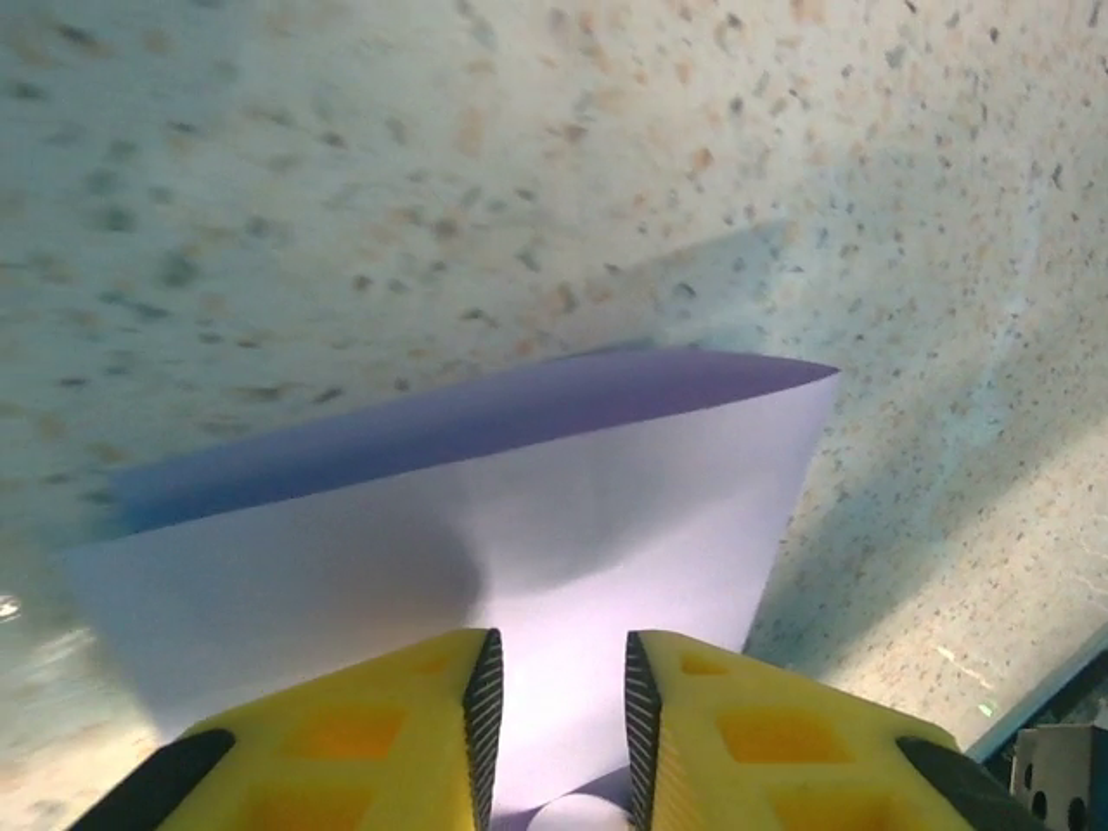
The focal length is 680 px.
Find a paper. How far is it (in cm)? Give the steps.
Location: (632, 511)
Edge pixels: (135, 687), (785, 524)
Span in pixels = √((785 - 135)² + (687 - 524)²) = 670 px
Real span ≈ 10.6 cm
Depth = focal length · real span / span in pixels = 680 · 10.6 / 670 = 10.8 cm
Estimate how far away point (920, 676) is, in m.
0.25
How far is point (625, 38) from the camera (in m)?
0.08
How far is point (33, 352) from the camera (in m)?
0.06
